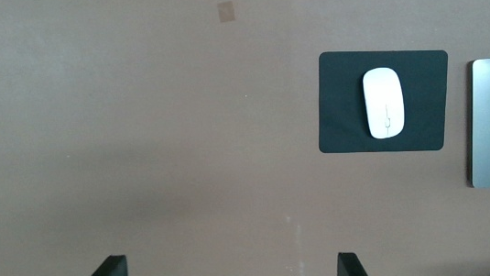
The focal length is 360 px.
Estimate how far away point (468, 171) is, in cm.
59.3
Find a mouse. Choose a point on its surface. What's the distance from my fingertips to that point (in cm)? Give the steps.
Where the fingertips would meet: at (234, 260), depth ≈ 16.4 cm
Mouse: at (385, 104), depth ≈ 56.6 cm
Ahead = object depth - fingertip depth = 56.6 - 16.4 = 40.2 cm
Right of the fingertips ≈ 21.6 cm
Down from the fingertips ≈ -9.7 cm
Straight-line distance = √(ahead² + right² + down²) = √(40.2² + 21.6² + (-9.7)²) = 46.7 cm
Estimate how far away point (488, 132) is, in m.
0.580
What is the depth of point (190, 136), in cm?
57.5
